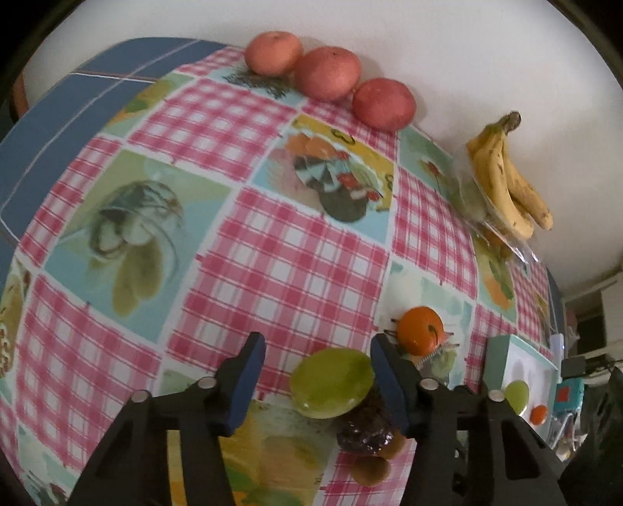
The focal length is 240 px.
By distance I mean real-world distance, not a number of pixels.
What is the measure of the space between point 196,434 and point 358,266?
0.484 feet

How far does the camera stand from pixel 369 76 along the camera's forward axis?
0.823 ft

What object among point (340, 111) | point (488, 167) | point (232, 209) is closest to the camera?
point (232, 209)

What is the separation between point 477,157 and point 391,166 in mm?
108

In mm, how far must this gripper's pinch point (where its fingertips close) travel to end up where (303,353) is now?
19

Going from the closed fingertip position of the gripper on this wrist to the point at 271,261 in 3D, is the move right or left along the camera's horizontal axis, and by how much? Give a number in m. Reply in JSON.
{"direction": "left", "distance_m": 0.028}

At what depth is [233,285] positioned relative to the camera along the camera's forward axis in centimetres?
13.8

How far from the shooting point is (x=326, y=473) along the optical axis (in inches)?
4.69

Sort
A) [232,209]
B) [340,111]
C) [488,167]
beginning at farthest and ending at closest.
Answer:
[340,111] → [488,167] → [232,209]

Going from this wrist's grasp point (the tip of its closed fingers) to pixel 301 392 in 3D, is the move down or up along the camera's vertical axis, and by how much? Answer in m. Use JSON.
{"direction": "down", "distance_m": 0.024}

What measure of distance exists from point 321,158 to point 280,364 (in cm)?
16.6

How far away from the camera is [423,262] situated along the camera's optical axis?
0.648 ft

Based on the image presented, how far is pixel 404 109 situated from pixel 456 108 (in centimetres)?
13.2

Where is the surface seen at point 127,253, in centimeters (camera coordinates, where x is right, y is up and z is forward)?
(-11.8, 1.3, 11.6)

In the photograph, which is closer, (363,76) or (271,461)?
(271,461)

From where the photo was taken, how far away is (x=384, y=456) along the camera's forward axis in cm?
12.0

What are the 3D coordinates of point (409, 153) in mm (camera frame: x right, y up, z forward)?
(121, 156, 262)

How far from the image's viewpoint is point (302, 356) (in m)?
0.141

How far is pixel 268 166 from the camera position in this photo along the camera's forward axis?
0.555ft

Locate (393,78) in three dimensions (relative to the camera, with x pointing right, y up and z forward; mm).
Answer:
(111, 281, 243)

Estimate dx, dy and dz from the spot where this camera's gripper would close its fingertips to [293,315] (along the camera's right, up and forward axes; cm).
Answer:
(-1.4, 0.9, 1.5)

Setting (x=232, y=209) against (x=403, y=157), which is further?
(x=403, y=157)

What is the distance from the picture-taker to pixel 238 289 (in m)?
0.138

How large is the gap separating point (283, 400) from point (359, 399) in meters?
0.045

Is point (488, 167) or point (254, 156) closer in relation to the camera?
point (254, 156)

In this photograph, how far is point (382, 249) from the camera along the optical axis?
0.184 meters

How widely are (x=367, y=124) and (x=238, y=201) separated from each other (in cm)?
19.2
